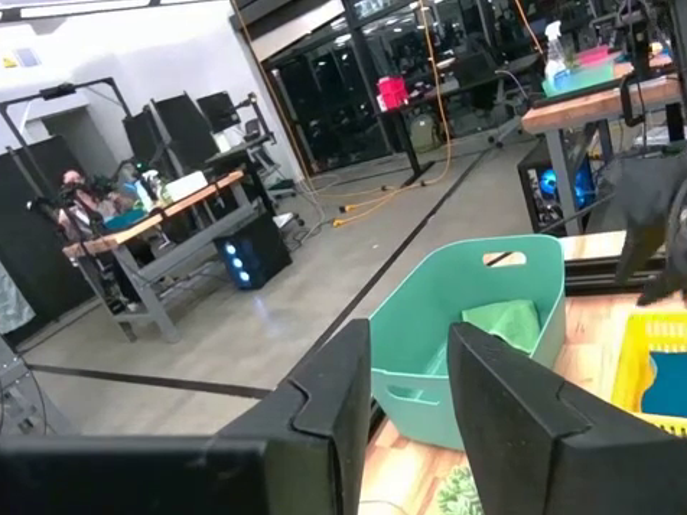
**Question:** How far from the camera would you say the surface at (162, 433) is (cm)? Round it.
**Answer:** Maybe 241 cm.

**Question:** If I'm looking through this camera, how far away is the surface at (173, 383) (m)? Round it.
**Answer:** It's 2.88 m away.

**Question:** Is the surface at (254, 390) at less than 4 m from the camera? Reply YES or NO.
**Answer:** YES

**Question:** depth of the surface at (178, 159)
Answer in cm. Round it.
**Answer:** Looks like 354 cm.

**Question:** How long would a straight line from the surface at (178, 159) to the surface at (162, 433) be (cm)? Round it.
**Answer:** They're about 200 cm apart.

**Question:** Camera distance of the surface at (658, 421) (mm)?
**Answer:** That's 356 mm.

